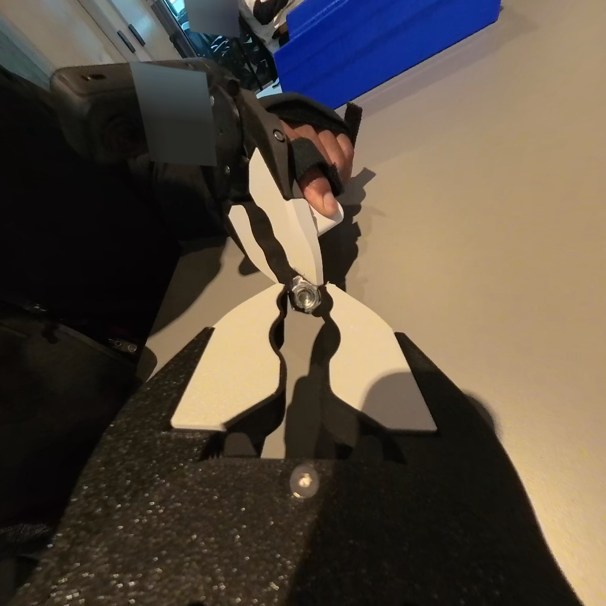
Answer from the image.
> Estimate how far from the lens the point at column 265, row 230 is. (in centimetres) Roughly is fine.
19
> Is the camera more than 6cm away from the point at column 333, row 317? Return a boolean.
True
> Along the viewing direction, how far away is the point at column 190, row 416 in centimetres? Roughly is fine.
6
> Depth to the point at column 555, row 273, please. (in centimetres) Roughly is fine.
15
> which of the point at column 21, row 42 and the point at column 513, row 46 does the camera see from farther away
point at column 21, row 42
